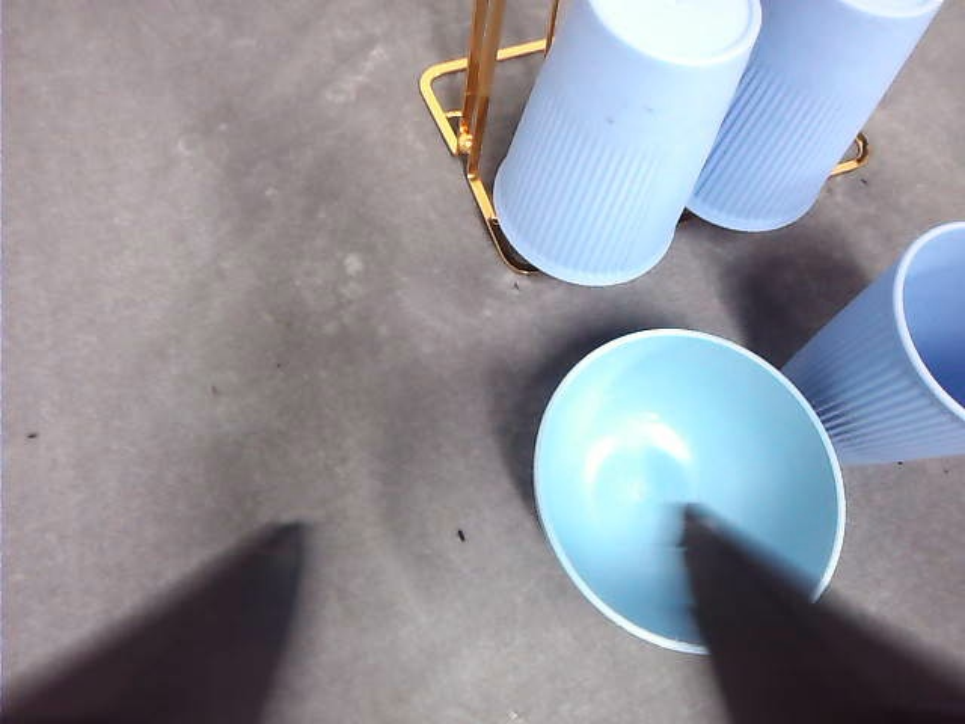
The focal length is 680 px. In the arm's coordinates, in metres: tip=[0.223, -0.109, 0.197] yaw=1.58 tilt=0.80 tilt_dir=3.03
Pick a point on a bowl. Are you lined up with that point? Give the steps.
Bowl: pixel (668, 418)
Going straight down, the gripper lands at: (445, 615)
Error right in the picture: about 0.100 m
Error up in the picture: about 0.085 m
Picture right, in the arm's axes = (cos(yaw), sin(yaw)) = (cos(1.58), sin(1.58)) = (-0.009, 1.000)
Picture up, in the arm's axes = (-sin(yaw), cos(yaw)) = (-1.000, -0.009)
Move = error right * picture right + error up * picture up = 0.100 * (-0.009, 1.000) + 0.085 * (-1.000, -0.009) = (-0.086, 0.099) m
New position = tip + move = (0.223, -0.109) + (-0.086, 0.099) = (0.137, -0.010) m
Length of the move = sqrt((-0.086)^2 + 0.099^2) = 0.131 m
Lined up (within 0.02 m)? 0.131 >= 0.02, so no
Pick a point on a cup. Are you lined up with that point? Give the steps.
Cup: pixel (879, 373)
Going straight down, the gripper lands at: (445, 615)
Error right in the picture: about 0.159 m
Error up in the picture: about 0.081 m
Picture right, in the arm's axes = (cos(yaw), sin(yaw)) = (cos(1.58), sin(1.58)) = (-0.009, 1.000)
Picture up, in the arm's axes = (-sin(yaw), cos(yaw)) = (-1.000, -0.009)
Move = error right * picture right + error up * picture up = 0.159 * (-0.009, 1.000) + 0.081 * (-1.000, -0.009) = (-0.082, 0.158) m
New position = tip + move = (0.223, -0.109) + (-0.082, 0.158) = (0.141, 0.049) m
Length of the move = sqrt((-0.082)^2 + 0.158^2) = 0.178 m
Lined up (within 0.02 m)? 0.178 >= 0.02, so no
